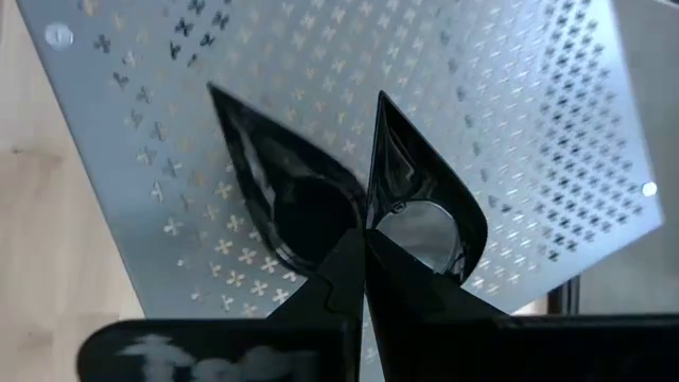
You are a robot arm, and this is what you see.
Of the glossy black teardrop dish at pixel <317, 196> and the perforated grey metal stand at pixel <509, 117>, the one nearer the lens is the glossy black teardrop dish.
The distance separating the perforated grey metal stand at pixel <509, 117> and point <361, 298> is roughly 7 inches.
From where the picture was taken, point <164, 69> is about 6 inches away.
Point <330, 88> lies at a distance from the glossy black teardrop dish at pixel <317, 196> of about 2 inches.
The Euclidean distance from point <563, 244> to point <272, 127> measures 8 inches.
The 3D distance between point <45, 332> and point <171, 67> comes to 10 inches.
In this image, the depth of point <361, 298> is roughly 3 inches.
